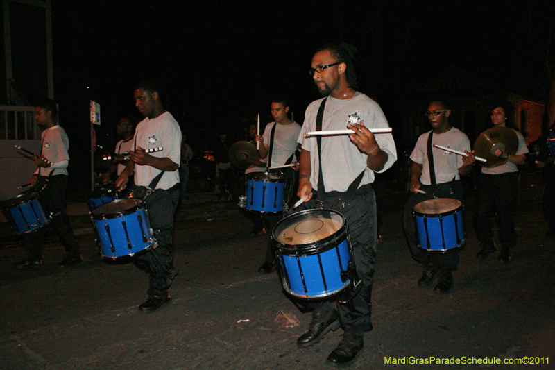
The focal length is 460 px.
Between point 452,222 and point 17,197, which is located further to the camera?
point 17,197

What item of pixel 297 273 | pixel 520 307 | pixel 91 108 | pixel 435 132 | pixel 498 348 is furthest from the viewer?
pixel 91 108

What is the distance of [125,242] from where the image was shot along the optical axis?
423cm

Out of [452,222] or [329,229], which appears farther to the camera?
[452,222]

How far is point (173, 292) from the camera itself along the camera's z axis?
16.9ft

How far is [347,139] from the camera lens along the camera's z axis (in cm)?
341

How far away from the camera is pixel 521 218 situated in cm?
1020

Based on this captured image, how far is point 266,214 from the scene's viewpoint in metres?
5.85

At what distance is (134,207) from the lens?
13.8 feet

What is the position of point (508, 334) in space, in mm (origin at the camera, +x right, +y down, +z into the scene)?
(1970, 1274, 3902)

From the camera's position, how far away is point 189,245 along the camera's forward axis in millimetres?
7742

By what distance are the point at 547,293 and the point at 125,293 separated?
462cm

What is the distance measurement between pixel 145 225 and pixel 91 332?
1.04m

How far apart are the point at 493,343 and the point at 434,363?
646 mm

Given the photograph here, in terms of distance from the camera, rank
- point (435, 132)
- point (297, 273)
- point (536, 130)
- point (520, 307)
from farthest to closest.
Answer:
point (536, 130)
point (435, 132)
point (520, 307)
point (297, 273)

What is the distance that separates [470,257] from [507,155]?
1.59 meters

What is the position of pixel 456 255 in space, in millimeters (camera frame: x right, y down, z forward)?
(1989, 785, 5066)

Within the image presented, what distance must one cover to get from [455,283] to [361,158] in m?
2.82

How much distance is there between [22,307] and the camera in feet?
15.5

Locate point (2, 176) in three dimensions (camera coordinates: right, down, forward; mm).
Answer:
(-7422, -225, 12328)

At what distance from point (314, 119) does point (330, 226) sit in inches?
35.0

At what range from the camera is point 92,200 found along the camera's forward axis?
607cm

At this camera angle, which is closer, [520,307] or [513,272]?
[520,307]
